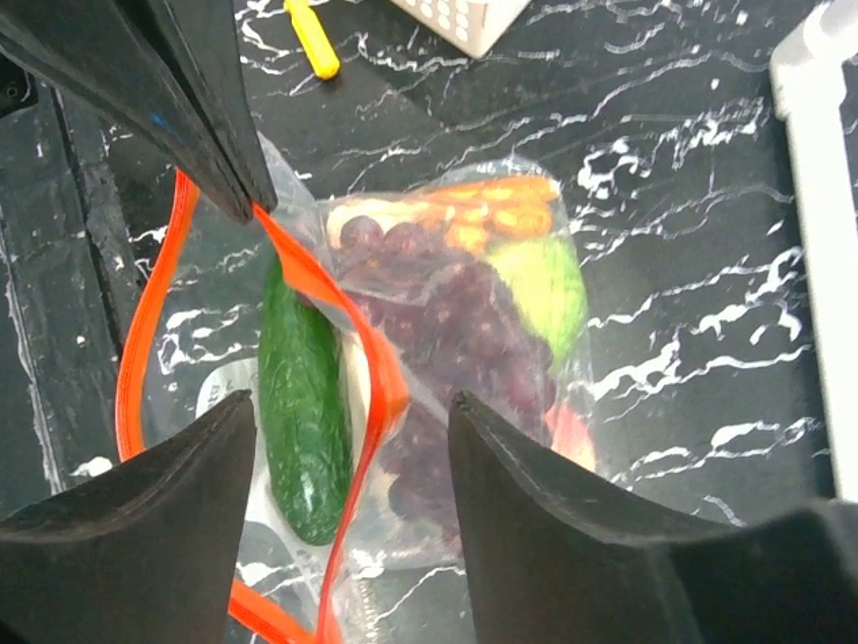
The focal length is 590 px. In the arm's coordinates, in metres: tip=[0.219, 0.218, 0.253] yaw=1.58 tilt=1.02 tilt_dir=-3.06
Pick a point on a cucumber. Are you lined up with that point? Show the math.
Cucumber: at (299, 352)
Spot straight below the gripper: (396, 404)
Gap right in the picture ≈ -0.037 m
Gap up in the picture ≈ 0.022 m
Picture right, in the arm's axes = (cos(yaw), sin(yaw)) = (cos(1.58), sin(1.58)) = (-0.009, 1.000)
Picture up, in the arm's axes = (-sin(yaw), cos(yaw)) = (-1.000, -0.009)
Move = gap right × picture right + gap up × picture up = -0.037 × (-0.009, 1.000) + 0.022 × (-1.000, -0.009) = (-0.022, -0.037) m
Target = tip + move = (0.219, 0.218) + (-0.022, -0.037) = (0.197, 0.181) m
Distance to move = √((-0.022)² + (-0.037)²) = 0.043 m
Lined up (within 0.02 m)? 0.043 ≥ 0.02, so no
